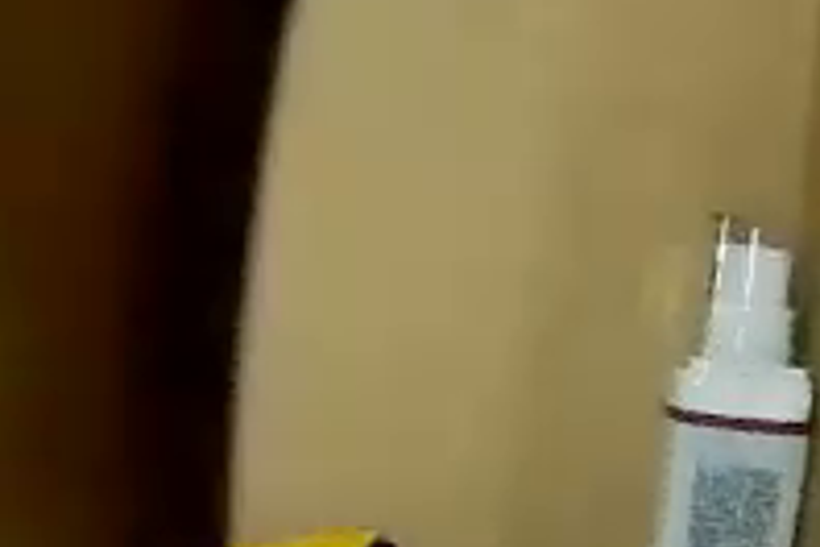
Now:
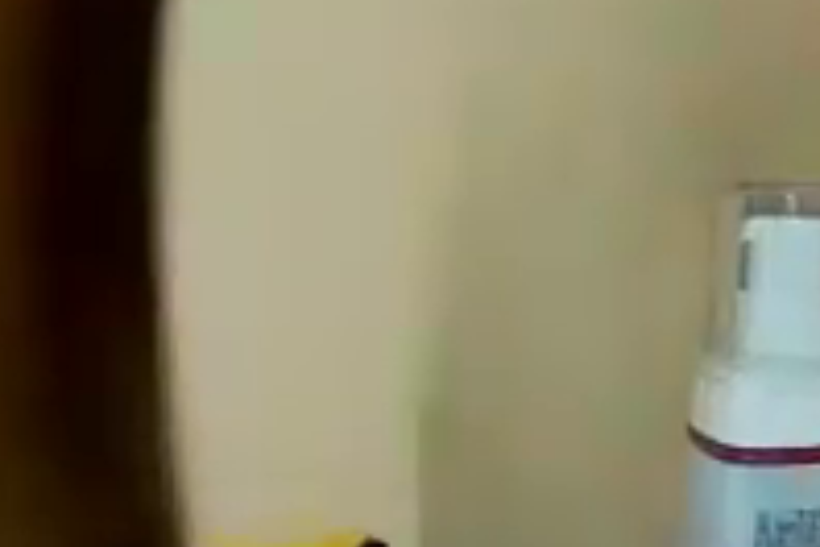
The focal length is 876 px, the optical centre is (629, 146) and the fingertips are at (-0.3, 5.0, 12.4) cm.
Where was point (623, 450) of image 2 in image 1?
[609, 415]
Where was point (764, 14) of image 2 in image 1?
[760, 84]
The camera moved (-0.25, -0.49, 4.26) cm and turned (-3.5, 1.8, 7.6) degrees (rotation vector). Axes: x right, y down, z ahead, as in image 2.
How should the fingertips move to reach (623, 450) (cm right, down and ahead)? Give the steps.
In image 1: (609, 415)
Lens distortion: small
With the camera's turn undone = (609, 415) rotated by (3.5, -1.8, -7.6) degrees = (614, 360)
Parallax in y = 360 − 450 = -90 px
Pixels from centre = 360 − 146 = 214 px
Depth = (focal length × move down − pixels from centre × move ahead) / parallax = (876 × (-0.49) − 214 × 4.26) / (-90) = (-429.24 − 911.64) / (-90) = -1340.88 / (-90) = 14.9 cm
Right of the camera ≈ -0.1 cm
Down from the camera ≈ 5.4 cm
From the fingertips = (right, down, depth) − fingertips = (-0.1, 5.4, 14.9) − (-0.3, 5.0, 12.4) = (0.2, 0.4, 2.5) cm
Between the fingers? no
